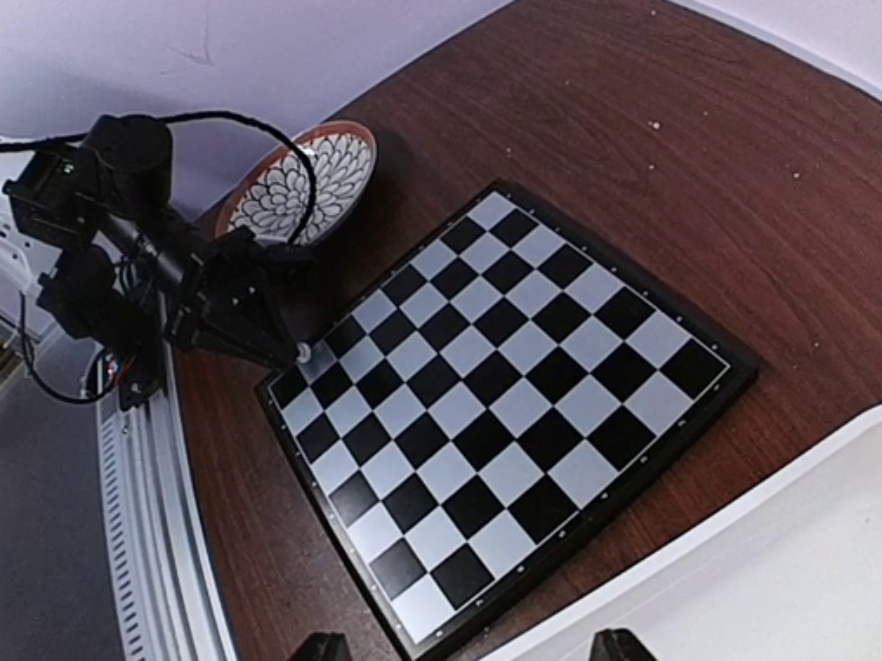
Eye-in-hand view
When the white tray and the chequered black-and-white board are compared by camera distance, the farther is the chequered black-and-white board.
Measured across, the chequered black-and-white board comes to 11.0 inches.
